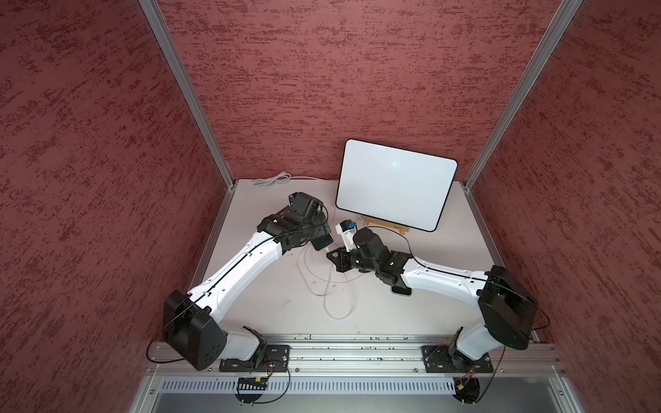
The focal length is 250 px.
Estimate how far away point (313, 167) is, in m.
1.205
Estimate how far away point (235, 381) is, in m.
0.717
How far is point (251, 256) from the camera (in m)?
0.487
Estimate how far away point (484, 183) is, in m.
1.155
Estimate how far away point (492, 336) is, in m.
0.477
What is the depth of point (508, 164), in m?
0.995
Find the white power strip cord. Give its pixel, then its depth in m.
(283, 176), 1.212 m
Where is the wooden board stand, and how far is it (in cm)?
(402, 230), 102.2 cm
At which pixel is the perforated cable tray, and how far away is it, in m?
(216, 385), 0.709 m
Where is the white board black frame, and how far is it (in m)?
(401, 186), 0.918 m
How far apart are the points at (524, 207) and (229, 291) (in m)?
0.993
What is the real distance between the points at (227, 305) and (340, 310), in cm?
48.2
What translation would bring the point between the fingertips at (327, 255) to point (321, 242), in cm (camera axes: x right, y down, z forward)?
-2.2, -4.5, -0.5
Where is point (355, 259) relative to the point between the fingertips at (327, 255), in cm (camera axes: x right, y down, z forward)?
8.3, -1.2, -10.6
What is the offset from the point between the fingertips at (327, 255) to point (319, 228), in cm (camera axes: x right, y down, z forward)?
-2.0, -10.0, -10.1
